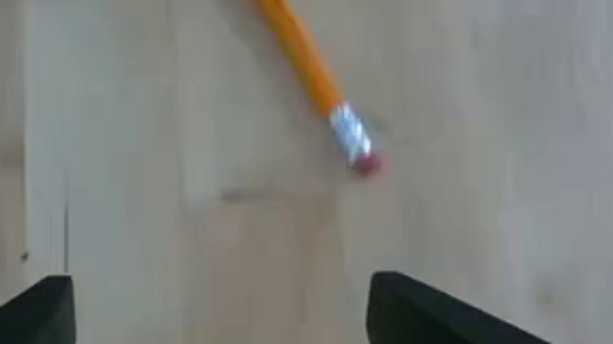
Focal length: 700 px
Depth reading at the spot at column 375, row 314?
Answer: 10.9 centimeters
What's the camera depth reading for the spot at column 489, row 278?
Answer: 20.1 centimeters
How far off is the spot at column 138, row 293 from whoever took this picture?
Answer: 18.6 centimeters
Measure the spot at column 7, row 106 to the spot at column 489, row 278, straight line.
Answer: 14.4 centimeters
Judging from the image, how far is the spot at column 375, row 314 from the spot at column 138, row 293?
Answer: 9.6 centimeters
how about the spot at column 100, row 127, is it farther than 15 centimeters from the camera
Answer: Yes
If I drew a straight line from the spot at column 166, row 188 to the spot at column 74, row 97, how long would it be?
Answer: 3.9 centimeters
